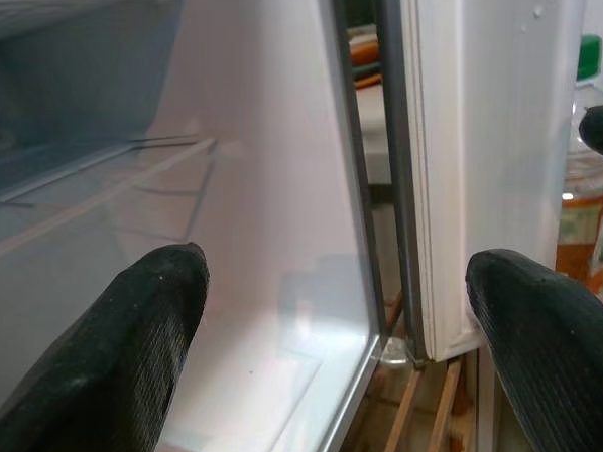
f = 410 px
is the surface at (139, 383) more distant from the lens than the surface at (423, 186)
Options: No | Yes
Answer: No
Depth estimate for the surface at (331, 389), please.
Options: 17.0 cm | 4.8 cm | 9.0 cm | 31.9 cm
Answer: 31.9 cm
Which has the larger depth value, the surface at (224, 197) or the surface at (519, 82)?
Options: the surface at (224, 197) | the surface at (519, 82)
Answer: the surface at (224, 197)
Please verify whether the lens is less than 70 cm from the surface at (253, 72).
Options: Yes | No
Answer: Yes
From this vantage point, how far off is the surface at (497, 131)?
Options: 55.8 cm | 22.6 cm | 87.7 cm | 35.5 cm
Answer: 22.6 cm
Give an estimate of the distance between the surface at (139, 383) and the surface at (497, 131).
Options: 22.4 cm | 43.4 cm | 11.6 cm
Answer: 22.4 cm
